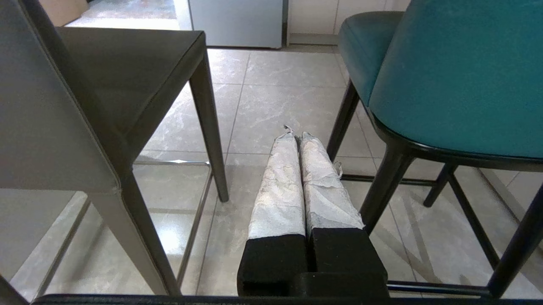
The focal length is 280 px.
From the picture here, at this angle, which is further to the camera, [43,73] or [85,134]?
[85,134]

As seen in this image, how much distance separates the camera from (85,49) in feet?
1.604

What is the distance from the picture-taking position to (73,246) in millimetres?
822

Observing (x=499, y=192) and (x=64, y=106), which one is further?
(x=499, y=192)

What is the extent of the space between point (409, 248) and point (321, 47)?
158.5cm

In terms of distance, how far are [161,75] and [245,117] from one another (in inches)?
37.09

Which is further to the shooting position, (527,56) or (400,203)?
(400,203)

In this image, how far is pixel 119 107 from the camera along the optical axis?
355 mm

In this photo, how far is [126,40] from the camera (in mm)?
523

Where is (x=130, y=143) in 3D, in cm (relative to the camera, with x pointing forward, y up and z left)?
(32.7, 1.6, 16.9)

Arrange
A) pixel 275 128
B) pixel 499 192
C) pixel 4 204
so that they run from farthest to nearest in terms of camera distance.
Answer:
1. pixel 275 128
2. pixel 499 192
3. pixel 4 204

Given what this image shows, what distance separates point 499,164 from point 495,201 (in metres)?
0.833

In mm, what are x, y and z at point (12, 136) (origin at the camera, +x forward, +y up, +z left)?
(245, 18, 233)

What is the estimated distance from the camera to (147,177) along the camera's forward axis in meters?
1.040

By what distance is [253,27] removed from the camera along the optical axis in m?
1.879

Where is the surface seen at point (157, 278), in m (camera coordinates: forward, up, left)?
(0.442, -0.197, 0.186)

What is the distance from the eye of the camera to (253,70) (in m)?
1.730

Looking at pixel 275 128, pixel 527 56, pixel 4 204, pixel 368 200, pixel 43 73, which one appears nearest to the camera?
pixel 43 73

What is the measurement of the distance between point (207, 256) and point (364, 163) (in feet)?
2.299

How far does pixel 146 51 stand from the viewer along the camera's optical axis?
0.488m

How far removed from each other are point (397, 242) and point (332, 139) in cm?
40.1

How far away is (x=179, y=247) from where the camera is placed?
834 millimetres

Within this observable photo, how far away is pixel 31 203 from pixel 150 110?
72.2 cm
